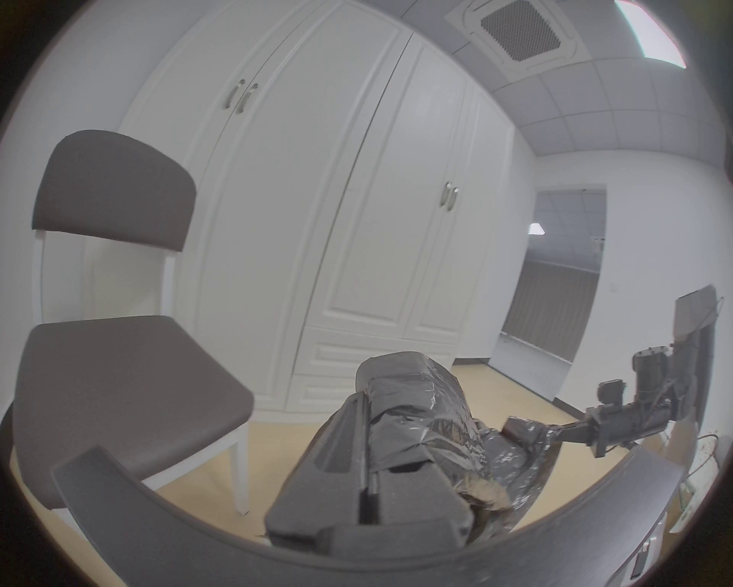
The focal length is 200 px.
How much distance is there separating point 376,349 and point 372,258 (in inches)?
13.46

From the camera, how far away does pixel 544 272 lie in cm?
498.3

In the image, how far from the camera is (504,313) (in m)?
2.149

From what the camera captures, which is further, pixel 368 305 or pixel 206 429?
pixel 368 305

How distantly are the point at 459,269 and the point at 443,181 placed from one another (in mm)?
383

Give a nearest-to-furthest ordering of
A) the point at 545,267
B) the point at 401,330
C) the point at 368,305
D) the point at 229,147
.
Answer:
the point at 229,147, the point at 368,305, the point at 401,330, the point at 545,267

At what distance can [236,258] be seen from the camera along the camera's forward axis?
0.482m

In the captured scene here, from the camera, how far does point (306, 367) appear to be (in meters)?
0.647

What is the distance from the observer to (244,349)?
548 millimetres

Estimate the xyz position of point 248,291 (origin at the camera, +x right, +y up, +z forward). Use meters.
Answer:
(-0.337, 0.011, 0.517)

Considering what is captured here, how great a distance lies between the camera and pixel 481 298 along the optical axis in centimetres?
185.2

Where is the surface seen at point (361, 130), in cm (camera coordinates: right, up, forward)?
(-1.5, 52.1, 51.7)

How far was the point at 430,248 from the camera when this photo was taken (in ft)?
2.420

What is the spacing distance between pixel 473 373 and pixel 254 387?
2.011 m

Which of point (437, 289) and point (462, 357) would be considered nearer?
point (437, 289)

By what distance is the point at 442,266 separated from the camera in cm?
78.6

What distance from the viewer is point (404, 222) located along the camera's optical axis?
2.174 feet

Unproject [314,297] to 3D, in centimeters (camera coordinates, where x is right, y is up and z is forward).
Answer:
(-16.0, -1.0, 60.3)

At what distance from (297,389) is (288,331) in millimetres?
239

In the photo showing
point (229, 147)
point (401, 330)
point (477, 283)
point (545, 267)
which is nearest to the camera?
point (229, 147)

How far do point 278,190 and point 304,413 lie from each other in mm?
793

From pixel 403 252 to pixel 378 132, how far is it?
42.3 centimetres

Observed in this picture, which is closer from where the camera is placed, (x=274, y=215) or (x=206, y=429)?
(x=206, y=429)
